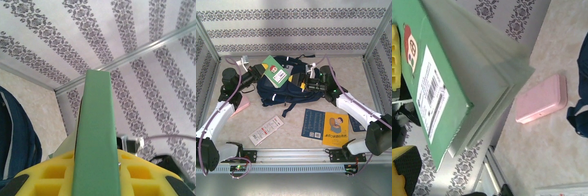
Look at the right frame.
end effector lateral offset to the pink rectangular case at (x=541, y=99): 8 cm to the right
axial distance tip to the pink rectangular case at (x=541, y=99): 37 cm
